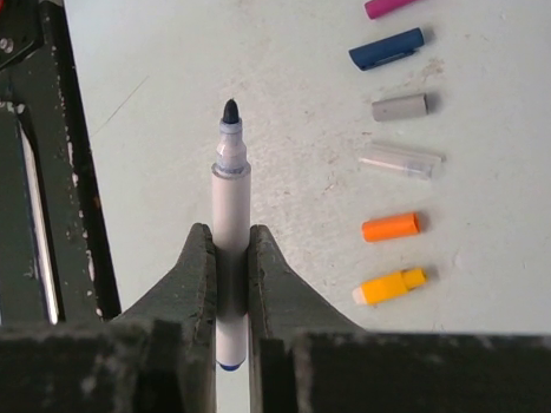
Of the two, the surface at [474, 130] and the surface at [78, 182], which is closest to the camera? the surface at [474, 130]
Of the two, the surface at [35, 222] and the surface at [231, 395], which is closest to the camera? the surface at [231, 395]
How far back from the lens is the surface at [80, 230]? Report lengths in mm. 406 mm
How far would I have to move to get from the surface at [172, 27] to the surface at [98, 230] in a straight line? Report lengths in mm. 173 mm
Calculate the distance from the surface at [35, 222] to the surface at [78, 182]. Report lengths in mm. 58 mm
From where this photo was taken, how far away is the surface at [98, 230]? Report lengths in mm. 408 mm
camera to the surface at [172, 27] distance pls
Report lengths in mm. 377 mm
How far is it from the surface at [474, 130] over to the surface at [80, 230]? Report lengths in mm. 301 mm
